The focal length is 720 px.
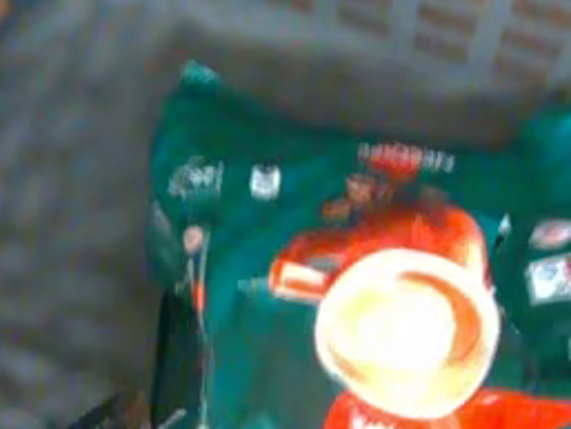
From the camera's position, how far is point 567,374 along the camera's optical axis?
234 millimetres

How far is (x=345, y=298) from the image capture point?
233 millimetres

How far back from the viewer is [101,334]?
32.9cm

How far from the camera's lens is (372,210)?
239 mm

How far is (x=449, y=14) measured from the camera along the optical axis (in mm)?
276

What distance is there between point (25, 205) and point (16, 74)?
2.37 inches

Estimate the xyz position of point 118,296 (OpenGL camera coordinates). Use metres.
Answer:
(-0.071, -0.035, -0.331)

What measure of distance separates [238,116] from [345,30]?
7.4 cm

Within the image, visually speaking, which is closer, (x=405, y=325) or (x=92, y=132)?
(x=405, y=325)

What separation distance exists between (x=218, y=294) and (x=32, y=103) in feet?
0.519

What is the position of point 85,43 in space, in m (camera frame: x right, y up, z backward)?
(-0.091, 0.080, -0.345)

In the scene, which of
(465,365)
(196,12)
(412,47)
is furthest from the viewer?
(196,12)

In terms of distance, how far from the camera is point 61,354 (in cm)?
32.9

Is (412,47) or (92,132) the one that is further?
(92,132)

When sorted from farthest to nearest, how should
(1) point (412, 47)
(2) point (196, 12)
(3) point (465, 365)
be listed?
(2) point (196, 12) > (1) point (412, 47) > (3) point (465, 365)

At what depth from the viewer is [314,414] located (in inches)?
9.30

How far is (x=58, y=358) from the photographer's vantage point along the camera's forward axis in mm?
329

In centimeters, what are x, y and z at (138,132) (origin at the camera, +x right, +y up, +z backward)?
(-6.5, 3.8, -34.0)

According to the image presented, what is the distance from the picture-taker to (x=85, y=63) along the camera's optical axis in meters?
0.345

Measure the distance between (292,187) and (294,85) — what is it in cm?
10.3

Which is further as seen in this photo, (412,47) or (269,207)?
(412,47)

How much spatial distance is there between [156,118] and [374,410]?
174 mm

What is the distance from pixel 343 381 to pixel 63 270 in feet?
0.511
